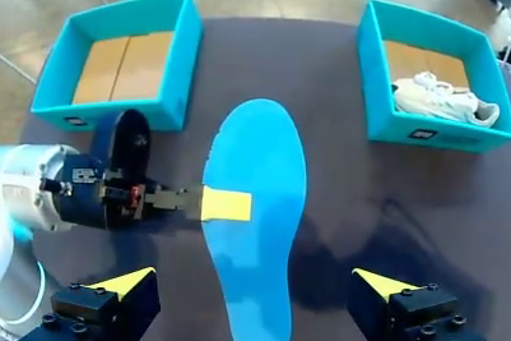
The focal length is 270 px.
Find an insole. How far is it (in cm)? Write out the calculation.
Position in the image: (255, 156)
Opposite edges: (203, 229), (296, 229)
Span in pixels = 296 - 203 = 93 px
Actual span ≈ 7.7 cm
Distance = focal length * actual span / span in pixels = 270 * 7.7 / 93 = 22.4 cm
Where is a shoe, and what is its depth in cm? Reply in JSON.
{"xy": [422, 95], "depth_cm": 48.3}
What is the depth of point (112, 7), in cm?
50.6
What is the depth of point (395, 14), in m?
0.49
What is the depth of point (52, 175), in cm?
20.8
